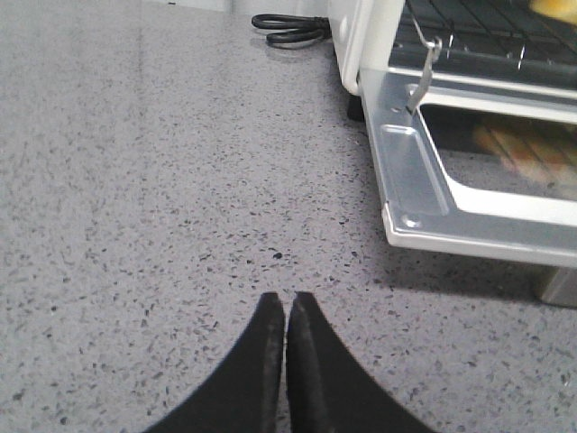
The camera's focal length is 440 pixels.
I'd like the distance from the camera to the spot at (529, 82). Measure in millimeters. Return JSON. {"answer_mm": 305}
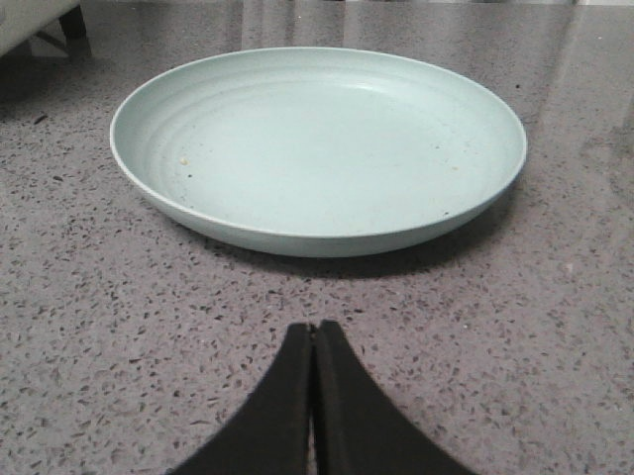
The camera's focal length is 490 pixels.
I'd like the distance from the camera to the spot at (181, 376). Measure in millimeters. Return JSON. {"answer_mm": 156}
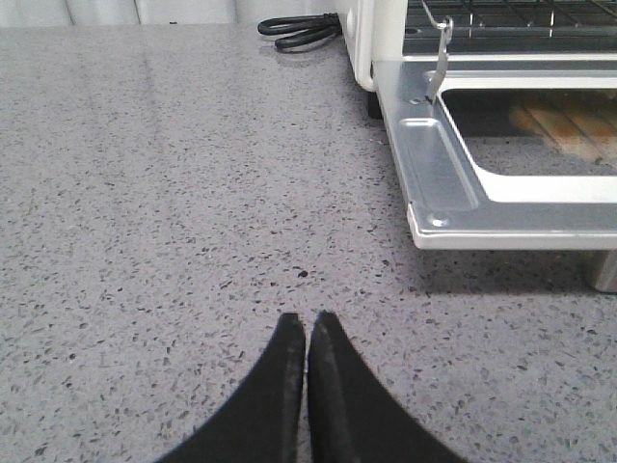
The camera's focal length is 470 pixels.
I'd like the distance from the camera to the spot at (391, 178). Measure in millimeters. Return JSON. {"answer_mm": 254}
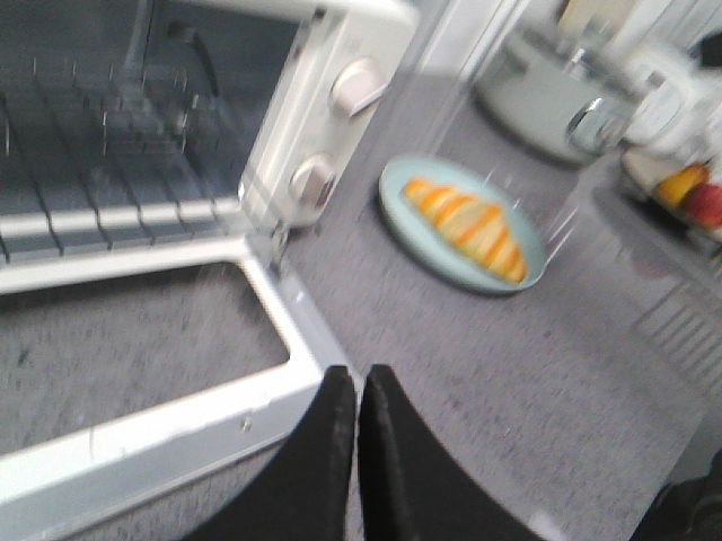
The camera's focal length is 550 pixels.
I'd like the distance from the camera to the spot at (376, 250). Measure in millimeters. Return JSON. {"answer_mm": 496}
